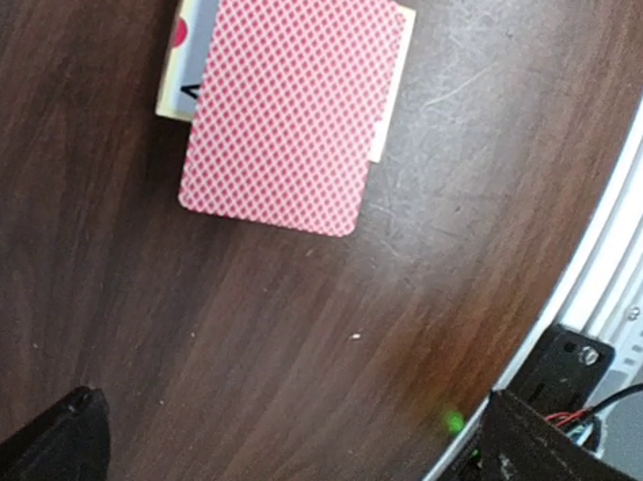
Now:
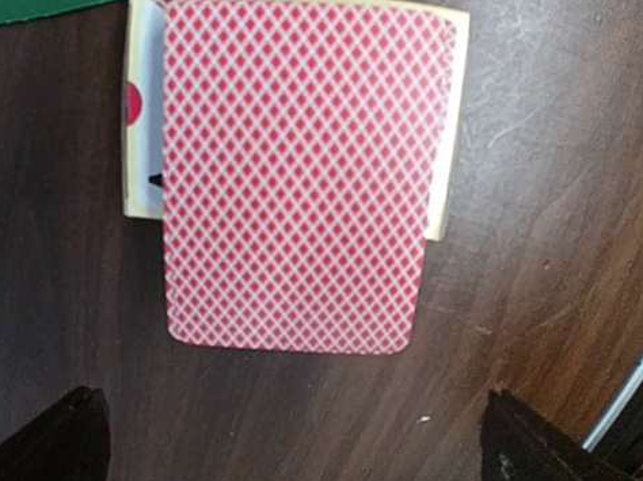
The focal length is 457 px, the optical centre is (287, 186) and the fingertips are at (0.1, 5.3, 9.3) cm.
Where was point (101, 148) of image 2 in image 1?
[136, 70]
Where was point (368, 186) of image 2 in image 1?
[332, 109]
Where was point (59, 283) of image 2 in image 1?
[71, 178]
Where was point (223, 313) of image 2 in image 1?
[224, 186]
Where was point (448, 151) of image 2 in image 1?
[390, 106]
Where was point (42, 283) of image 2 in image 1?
[56, 177]
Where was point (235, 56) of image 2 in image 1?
[266, 7]
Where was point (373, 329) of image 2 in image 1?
[323, 219]
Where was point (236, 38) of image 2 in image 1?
out of view
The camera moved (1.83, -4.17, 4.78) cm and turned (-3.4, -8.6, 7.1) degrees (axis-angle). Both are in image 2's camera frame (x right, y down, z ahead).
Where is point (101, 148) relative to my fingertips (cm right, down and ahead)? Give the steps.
In image 1: (136, 70)
Lens distortion: small
Without the rotation = (136, 70) rotated by (3.4, 8.6, -7.1) degrees = (193, 61)
Shift in x = 193 − 101 = 92 px
Pixels from centre = 193 − 287 = -94 px
Depth = (focal length × move right − pixels from centre × move ahead) ÷ shift = (457 × 1.83 − (-94) × 4.78) ÷ 92 = (836.31 − (-449.32)) ÷ 92 = 1285.63 ÷ 92 = 14.0 cm
Right of the camera ≈ -6.0 cm
Down from the camera ≈ -1.2 cm
Offset = (right, down, depth) − fingertips = (-6.0, -1.2, 14.0) − (0.1, 5.3, 9.3) = (-6.1, -6.5, 4.7) cm
Between the fingers? no
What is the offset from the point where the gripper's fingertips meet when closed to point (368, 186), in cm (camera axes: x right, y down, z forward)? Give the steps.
In image 1: (332, 109)
Lens distortion: small
Without the rotation = (332, 109) rotated by (3.4, 8.6, -7.1) degrees = (392, 69)
Shift in y = 69 − 186 = -117 px
Pixels from centre = 69 − 186 = -117 px
Depth = (focal length × move down − pixels from centre × move ahead) ÷ shift = (457 × (-4.17) − (-117) × 4.78) ÷ (-117) = (-1905.69 − (-559.26)) ÷ (-117) = -1346.43 ÷ (-117) = 11.5 cm
Right of the camera = (x − centre x) × depth ÷ focal length = (368 − 287) × 11.5 ÷ 457 = 2.0 cm
Down from the camera = (y − centre y) × depth ÷ focal length = (186 − 186) × 11.5 ÷ 457 = 0.0 cm
Offset = (right, down, depth) − fingertips = (2.0, 0.0, 11.5) − (0.1, 5.3, 9.3) = (1.9, -5.3, 2.2) cm
Between the fingers? no
